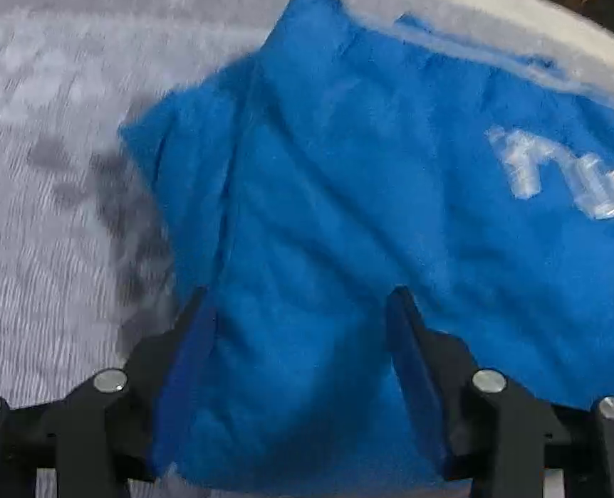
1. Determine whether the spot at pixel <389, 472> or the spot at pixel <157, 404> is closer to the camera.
spot at pixel <157, 404>
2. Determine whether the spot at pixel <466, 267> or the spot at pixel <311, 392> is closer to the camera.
spot at pixel <311, 392>
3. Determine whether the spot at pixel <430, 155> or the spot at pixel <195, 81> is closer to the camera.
spot at pixel <430, 155>
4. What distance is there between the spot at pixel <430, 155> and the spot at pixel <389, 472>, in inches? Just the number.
4.8
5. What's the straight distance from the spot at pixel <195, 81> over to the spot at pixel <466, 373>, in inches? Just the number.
9.7
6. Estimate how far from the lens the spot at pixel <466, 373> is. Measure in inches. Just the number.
3.4
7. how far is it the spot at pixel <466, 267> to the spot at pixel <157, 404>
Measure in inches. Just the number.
4.7
